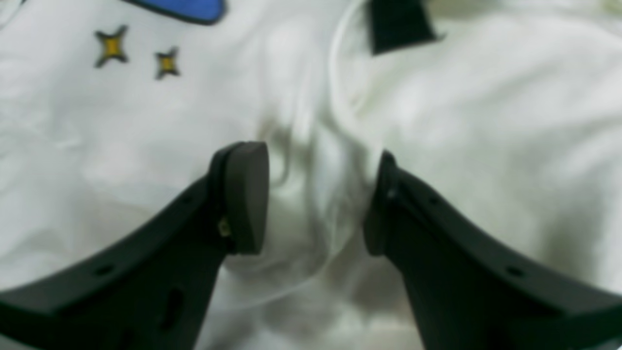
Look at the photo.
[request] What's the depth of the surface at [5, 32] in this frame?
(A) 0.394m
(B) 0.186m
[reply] B
